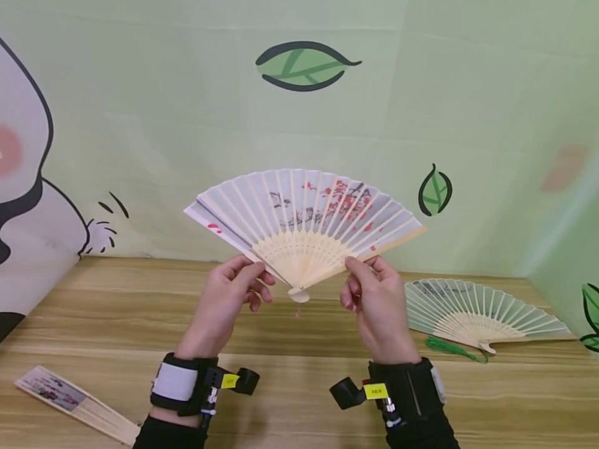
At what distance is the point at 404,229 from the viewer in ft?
1.432

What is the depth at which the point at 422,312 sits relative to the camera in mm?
625

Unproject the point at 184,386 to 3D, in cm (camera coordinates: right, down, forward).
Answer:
(-11.5, 18.1, 32.7)

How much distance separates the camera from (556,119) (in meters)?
0.522

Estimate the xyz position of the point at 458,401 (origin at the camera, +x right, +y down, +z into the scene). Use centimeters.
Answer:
(23.7, 29.3, 47.8)

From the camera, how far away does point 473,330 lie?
0.578 m

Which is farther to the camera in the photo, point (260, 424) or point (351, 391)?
point (260, 424)

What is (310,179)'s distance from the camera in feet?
1.523

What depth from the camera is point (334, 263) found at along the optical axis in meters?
0.411

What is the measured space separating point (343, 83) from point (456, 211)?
1.163ft

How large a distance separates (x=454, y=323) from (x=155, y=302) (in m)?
0.569

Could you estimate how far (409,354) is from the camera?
0.338 meters

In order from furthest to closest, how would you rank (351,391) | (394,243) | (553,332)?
(553,332) > (394,243) > (351,391)

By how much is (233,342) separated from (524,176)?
24.22 inches

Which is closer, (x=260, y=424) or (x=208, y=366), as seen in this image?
(x=208, y=366)

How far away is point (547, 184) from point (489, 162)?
14.5 cm

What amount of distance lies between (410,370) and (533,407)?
0.304 m

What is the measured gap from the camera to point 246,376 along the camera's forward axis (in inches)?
14.79

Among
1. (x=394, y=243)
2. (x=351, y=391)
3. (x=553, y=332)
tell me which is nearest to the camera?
(x=351, y=391)

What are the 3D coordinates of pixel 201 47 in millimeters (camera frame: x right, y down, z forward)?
(-124, -248, 409)

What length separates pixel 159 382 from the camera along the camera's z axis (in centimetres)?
33.3

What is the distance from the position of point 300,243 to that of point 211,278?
0.397ft

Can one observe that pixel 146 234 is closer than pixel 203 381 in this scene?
No
